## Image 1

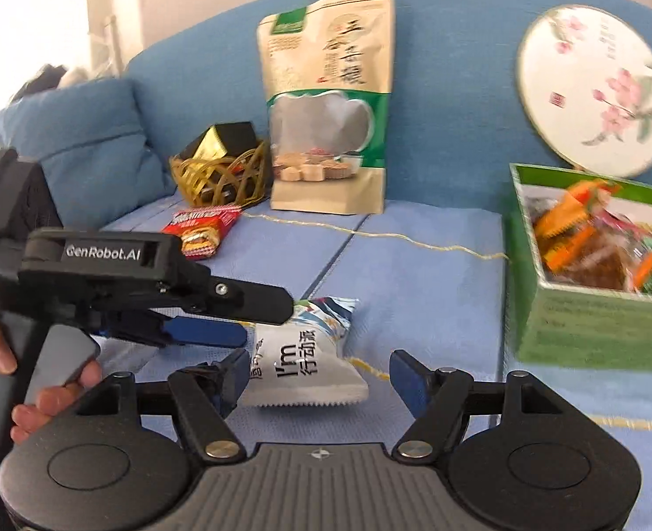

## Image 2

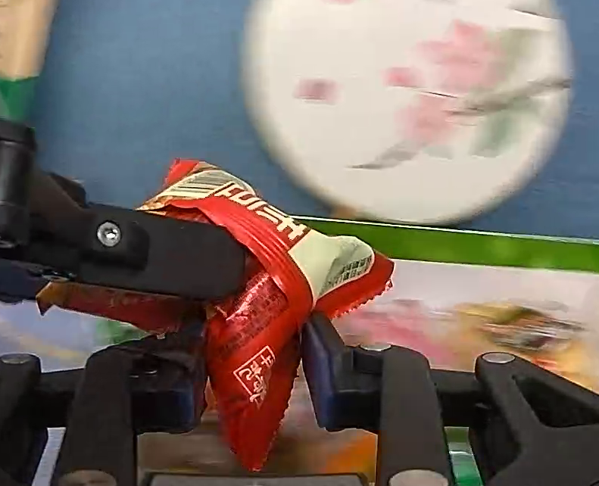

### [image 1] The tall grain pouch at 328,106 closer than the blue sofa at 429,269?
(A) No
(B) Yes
A

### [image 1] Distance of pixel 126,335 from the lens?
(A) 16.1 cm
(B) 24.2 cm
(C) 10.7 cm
A

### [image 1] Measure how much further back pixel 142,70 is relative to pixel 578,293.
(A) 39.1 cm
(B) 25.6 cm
A

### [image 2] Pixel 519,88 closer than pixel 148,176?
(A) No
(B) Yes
B

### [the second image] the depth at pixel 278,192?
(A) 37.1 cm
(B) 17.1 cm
A

